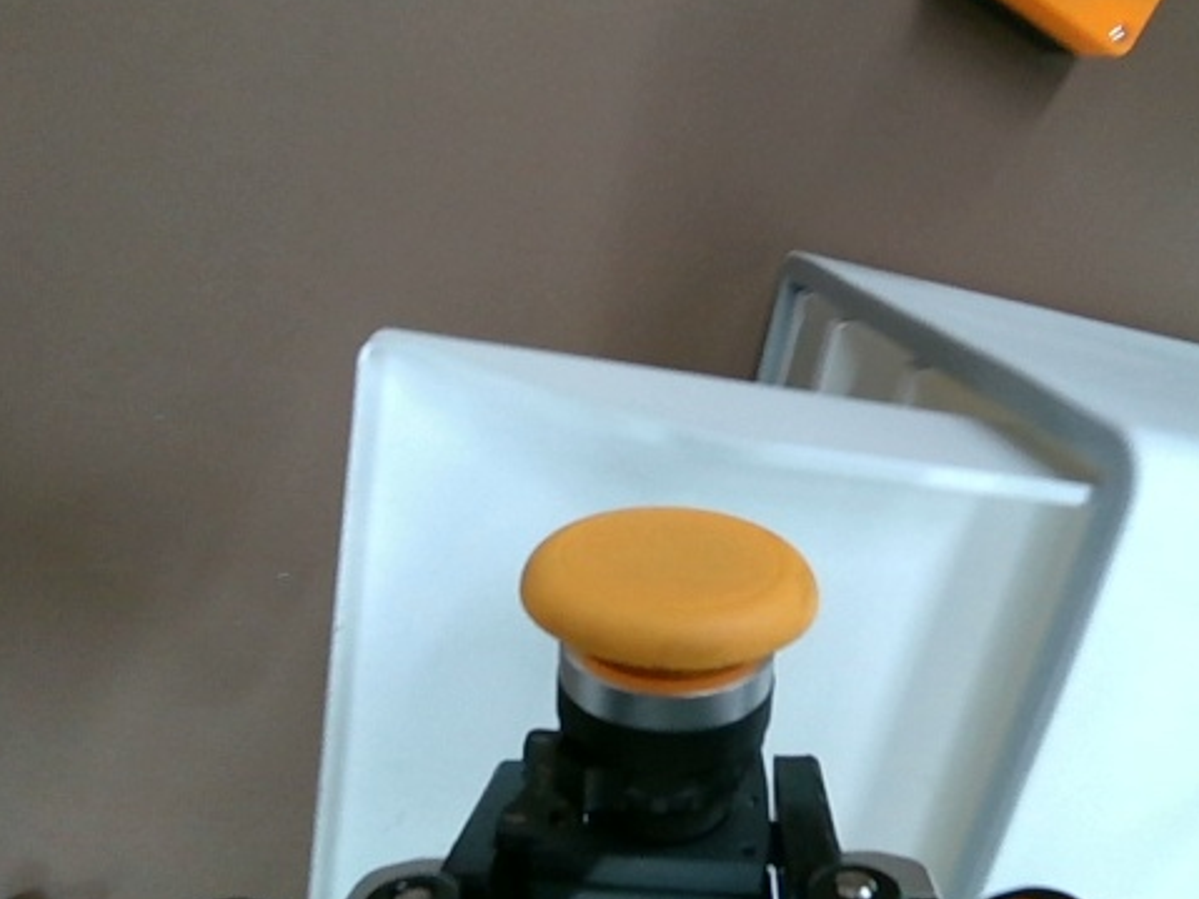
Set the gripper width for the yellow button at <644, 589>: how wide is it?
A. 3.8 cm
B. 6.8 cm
A

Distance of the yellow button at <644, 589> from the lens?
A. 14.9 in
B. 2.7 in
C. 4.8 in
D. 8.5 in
C

